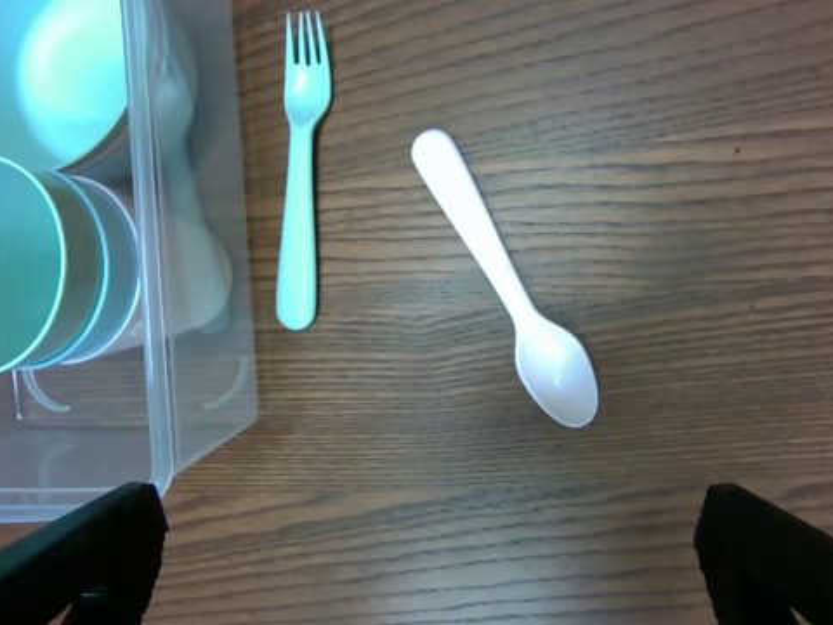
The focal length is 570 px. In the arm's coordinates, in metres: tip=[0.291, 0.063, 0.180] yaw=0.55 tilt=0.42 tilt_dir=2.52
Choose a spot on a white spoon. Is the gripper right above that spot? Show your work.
White spoon: pixel (552, 361)
Where the gripper would land: (489, 363)
Gap right in the image ≈ 0.031 m
Gap up in the image ≈ 0.003 m
Image right, in the arm's axes = (cos(yaw), sin(yaw)) = (cos(0.55), sin(0.55)) = (0.853, 0.523)
Image up, in the arm's axes = (-sin(yaw), cos(yaw)) = (-0.523, 0.853)
Move = gap right · image right + gap up · image up = 0.031 · (0.853, 0.523) + 0.003 · (-0.523, 0.853) = (0.025, 0.019) m
New position = tip + move = (0.291, 0.063) + (0.025, 0.019) = (0.316, 0.082) m
Distance to move = √(0.025² + 0.019²) = 0.031 m
Lined up (within 0.02 m)? 0.031 ≥ 0.02, so no
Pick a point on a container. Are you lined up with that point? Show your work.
Container: pixel (124, 414)
Where the gripper would land: (489, 363)
Gap right in the image ≈ -0.210 m
Gap up in the image ≈ -0.037 m
Image right, in the arm's axes = (cos(yaw), sin(yaw)) = (cos(0.55), sin(0.55)) = (0.853, 0.523)
Image up, in the arm's axes = (-sin(yaw), cos(yaw)) = (-0.523, 0.853)
Move = gap right · image right + gap up · image up = -0.210 · (0.853, 0.523) + (-0.037) · (-0.523, 0.853) = (-0.160, -0.141) m
New position = tip + move = (0.291, 0.063) + (-0.160, -0.141) = (0.131, -0.078) m
Distance to move = √((-0.160)² + (-0.141)²) = 0.213 m
Lined up (within 0.02 m)? 0.213 ≥ 0.02, so no
